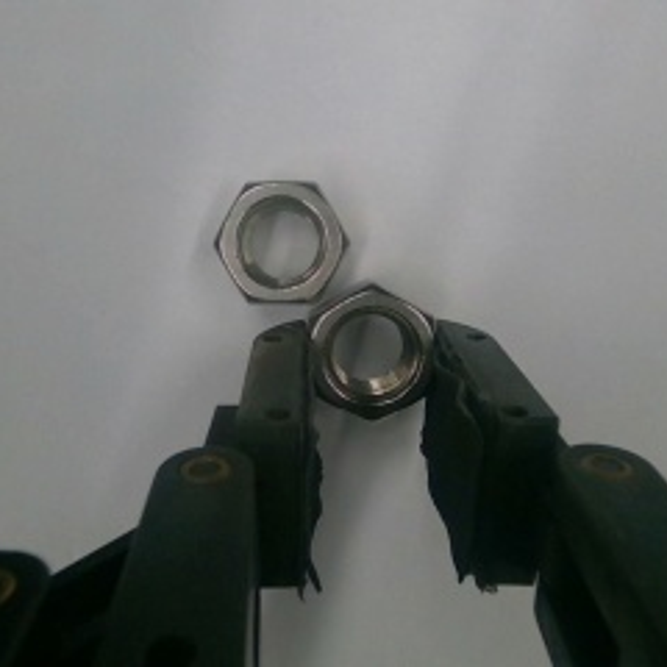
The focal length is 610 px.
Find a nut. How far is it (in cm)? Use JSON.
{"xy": [265, 195], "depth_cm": 10.6}
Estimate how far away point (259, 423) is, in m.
0.07
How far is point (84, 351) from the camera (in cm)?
11.8
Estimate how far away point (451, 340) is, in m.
0.09
